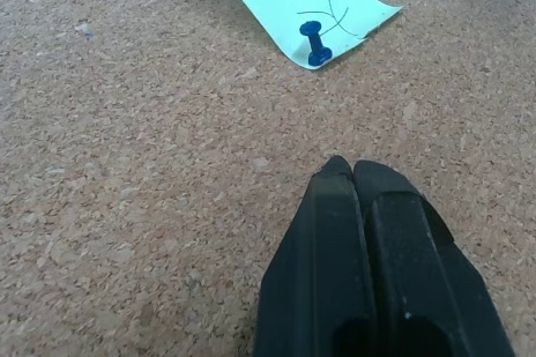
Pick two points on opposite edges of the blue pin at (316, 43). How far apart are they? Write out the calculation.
True span ≈ 1.4 cm
Endpoints: (310, 21), (322, 64)
Span in pixels = √((322 - 310)² + (64 - 21)²) = 45 px
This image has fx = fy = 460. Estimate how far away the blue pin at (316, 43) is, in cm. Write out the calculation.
Depth = focal length · true span / span in pixels = 460 · 1.4 / 45 = 14.3 cm
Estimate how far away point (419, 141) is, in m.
0.123
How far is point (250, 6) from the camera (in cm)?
14.8
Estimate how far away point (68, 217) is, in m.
0.100
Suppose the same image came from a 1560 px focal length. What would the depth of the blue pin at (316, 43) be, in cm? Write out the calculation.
Depth = focal length · true span / span in pixels = 1560 · 1.4 / 45 = 48.5 cm
